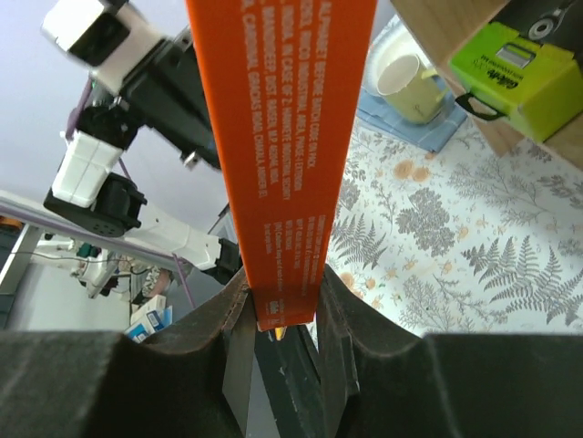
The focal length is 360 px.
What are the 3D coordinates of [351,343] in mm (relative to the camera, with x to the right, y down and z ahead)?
(11, 22, 67)

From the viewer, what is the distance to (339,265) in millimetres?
690

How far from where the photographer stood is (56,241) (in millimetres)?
1461

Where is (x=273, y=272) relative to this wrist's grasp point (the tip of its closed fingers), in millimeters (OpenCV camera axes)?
(-4, -5, -50)

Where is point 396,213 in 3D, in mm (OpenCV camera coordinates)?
(188, -18, 640)

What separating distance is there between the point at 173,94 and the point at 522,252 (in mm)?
463

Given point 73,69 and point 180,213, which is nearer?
point 73,69

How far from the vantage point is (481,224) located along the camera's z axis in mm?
523

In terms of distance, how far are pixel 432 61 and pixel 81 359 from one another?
1.515 feet

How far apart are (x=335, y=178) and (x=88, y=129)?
16.61 inches

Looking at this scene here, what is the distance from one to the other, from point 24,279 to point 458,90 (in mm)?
3082

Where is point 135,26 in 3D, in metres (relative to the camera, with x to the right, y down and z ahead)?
(-0.117, -0.146, 0.265)

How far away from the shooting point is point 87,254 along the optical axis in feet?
5.058

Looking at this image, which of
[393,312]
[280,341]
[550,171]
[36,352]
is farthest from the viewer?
[280,341]

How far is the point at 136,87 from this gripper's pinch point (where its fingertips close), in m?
0.207

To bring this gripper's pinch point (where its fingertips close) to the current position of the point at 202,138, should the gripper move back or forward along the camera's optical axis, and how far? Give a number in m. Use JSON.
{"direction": "forward", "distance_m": 0.151}

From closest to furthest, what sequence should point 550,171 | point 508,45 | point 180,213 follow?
1. point 508,45
2. point 550,171
3. point 180,213

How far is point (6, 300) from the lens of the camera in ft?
7.952

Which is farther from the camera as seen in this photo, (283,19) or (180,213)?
(180,213)

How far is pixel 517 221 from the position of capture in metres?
0.489

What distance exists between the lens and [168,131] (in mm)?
303

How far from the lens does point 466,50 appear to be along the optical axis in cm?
32.2

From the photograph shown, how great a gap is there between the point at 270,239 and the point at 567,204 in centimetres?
51.5

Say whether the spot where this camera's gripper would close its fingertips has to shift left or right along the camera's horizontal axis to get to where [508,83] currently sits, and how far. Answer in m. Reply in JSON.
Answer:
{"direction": "right", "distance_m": 0.173}

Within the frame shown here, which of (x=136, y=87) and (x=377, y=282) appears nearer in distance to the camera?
(x=136, y=87)

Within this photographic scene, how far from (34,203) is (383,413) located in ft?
3.458

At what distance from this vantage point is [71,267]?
4.998 ft
